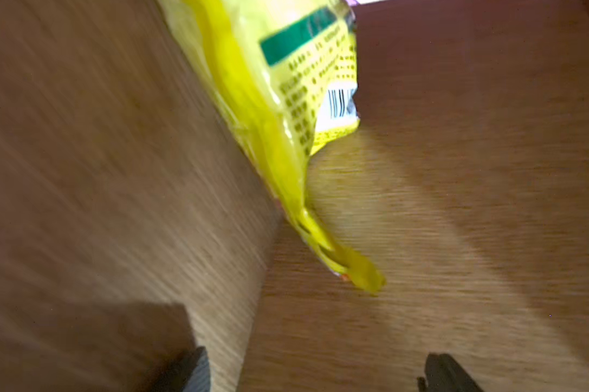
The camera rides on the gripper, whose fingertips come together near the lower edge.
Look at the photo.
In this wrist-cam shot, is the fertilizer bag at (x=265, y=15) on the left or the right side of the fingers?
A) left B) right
A)
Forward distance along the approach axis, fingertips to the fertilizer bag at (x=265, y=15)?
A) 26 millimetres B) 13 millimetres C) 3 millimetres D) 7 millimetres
A)
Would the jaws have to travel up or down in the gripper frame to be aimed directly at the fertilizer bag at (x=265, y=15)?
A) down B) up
B)
